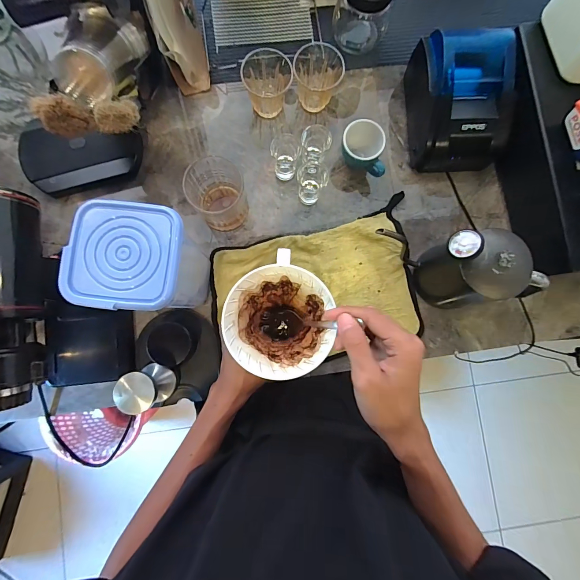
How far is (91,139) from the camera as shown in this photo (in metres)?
0.494

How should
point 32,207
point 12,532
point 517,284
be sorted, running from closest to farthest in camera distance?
point 32,207
point 517,284
point 12,532

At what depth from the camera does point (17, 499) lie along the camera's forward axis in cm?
130.0

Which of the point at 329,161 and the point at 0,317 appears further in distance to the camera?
the point at 329,161

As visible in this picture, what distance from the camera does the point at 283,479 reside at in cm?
28.3

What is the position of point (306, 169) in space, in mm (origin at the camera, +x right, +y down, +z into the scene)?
(26, -190, 499)

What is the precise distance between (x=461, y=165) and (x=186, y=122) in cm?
45.8

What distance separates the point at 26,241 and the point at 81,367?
0.214 metres

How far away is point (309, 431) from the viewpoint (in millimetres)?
368

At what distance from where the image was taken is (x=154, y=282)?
1.025 ft

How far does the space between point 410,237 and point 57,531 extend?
1.792 meters

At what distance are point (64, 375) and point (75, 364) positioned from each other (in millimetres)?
22

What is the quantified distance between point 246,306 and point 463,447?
5.244 ft

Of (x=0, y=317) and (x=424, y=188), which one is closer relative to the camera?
(x=0, y=317)

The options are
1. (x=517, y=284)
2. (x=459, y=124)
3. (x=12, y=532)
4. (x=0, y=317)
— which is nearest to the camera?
(x=0, y=317)

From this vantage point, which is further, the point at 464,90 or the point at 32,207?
the point at 464,90

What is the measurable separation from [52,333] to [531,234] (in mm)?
739

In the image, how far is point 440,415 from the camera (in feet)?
5.090

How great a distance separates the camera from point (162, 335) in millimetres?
453

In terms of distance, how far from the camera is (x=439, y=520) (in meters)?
0.274

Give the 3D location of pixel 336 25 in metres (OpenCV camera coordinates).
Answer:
(0.079, -0.447, 0.538)

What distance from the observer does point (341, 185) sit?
528 millimetres

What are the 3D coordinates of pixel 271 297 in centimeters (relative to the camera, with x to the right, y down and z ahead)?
(-2.2, 0.8, 36.9)
